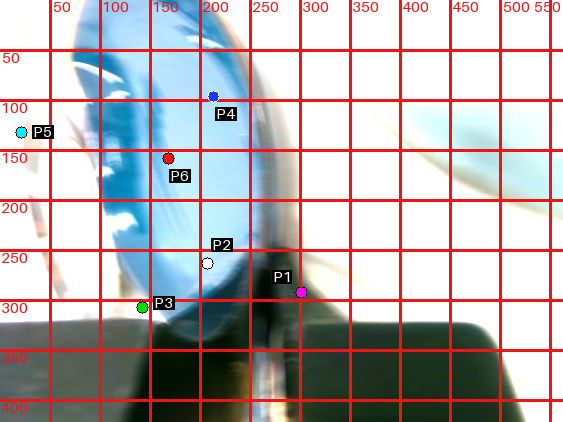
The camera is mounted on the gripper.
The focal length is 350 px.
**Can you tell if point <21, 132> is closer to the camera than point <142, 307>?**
no

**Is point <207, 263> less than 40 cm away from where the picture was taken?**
yes

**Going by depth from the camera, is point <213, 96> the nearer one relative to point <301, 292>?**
no

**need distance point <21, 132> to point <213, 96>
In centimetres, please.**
I get 26.6 cm.

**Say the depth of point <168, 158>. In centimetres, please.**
19.3 cm from the camera.

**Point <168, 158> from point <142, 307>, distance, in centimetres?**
About 14.3 cm, straight-line.

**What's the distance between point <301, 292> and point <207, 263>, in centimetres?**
Approximately 10.1 cm.

